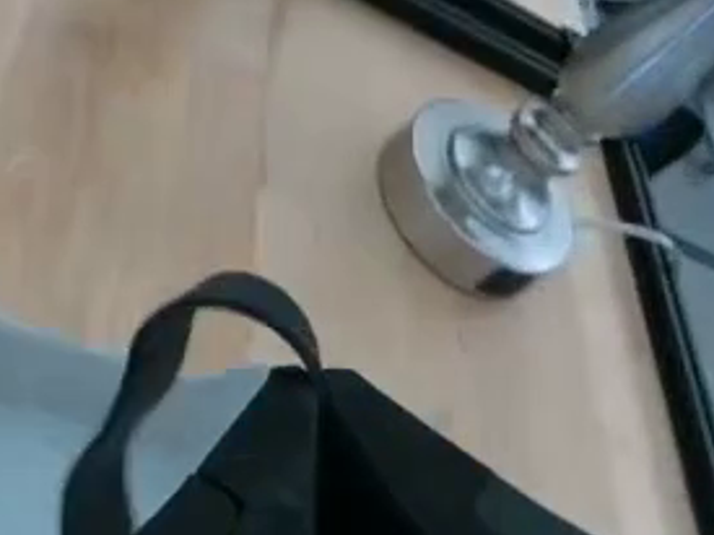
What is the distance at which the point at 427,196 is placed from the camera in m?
0.484

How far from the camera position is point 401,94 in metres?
0.569

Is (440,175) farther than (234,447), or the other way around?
(440,175)

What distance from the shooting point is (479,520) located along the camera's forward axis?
67mm

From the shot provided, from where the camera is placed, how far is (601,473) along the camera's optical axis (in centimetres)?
49.6

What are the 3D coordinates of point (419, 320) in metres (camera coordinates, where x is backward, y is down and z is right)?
(-0.470, 0.029, 0.032)

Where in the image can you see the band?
(232, 292)

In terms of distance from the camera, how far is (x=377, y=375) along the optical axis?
43.1 cm

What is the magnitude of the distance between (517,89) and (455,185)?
0.202 meters

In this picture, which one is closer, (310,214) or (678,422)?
(310,214)

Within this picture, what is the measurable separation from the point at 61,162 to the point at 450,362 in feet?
0.759

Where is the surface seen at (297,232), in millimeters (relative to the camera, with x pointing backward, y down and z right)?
(-448, -19, -33)

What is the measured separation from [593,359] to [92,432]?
340mm

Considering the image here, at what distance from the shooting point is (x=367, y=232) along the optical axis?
0.481m

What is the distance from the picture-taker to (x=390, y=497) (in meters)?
0.071

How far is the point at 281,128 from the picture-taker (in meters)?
0.482

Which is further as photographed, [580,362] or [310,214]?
[580,362]

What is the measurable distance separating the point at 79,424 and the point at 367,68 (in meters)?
0.336
